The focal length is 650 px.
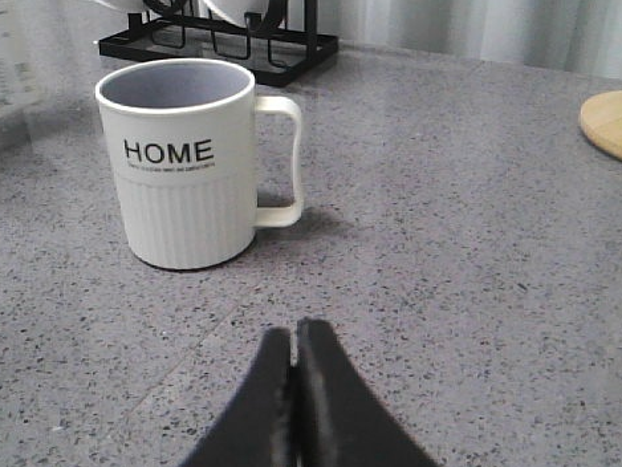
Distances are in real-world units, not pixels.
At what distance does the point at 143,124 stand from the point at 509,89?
393 mm

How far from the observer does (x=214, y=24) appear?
73.6 centimetres

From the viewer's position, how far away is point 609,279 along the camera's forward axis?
35.7 cm

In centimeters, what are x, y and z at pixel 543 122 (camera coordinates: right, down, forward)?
(18.6, -8.9, 53.0)

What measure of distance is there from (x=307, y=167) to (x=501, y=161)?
14.0 centimetres

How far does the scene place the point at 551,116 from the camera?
541 mm

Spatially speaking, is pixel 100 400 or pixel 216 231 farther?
pixel 216 231

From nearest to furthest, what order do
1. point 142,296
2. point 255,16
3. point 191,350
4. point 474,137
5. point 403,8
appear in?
1. point 191,350
2. point 142,296
3. point 474,137
4. point 255,16
5. point 403,8

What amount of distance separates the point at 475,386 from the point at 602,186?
216 millimetres

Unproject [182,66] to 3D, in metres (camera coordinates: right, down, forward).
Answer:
(-0.071, -0.092, 0.353)

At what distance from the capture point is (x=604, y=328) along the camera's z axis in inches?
12.77

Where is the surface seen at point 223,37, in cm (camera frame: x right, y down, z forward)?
(-9.9, -22.1, 72.5)

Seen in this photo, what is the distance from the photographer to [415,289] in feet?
1.144

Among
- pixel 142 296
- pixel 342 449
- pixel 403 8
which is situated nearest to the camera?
pixel 342 449

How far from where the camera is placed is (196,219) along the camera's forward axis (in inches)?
13.32

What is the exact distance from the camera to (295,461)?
0.092 metres

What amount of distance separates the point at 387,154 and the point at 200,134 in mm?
205

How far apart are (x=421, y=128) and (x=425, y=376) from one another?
0.272 meters

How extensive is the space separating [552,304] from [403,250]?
8.3 cm

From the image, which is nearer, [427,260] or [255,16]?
[427,260]

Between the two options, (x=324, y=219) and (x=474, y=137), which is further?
(x=474, y=137)

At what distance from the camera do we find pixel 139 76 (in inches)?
13.69

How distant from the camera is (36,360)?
303mm
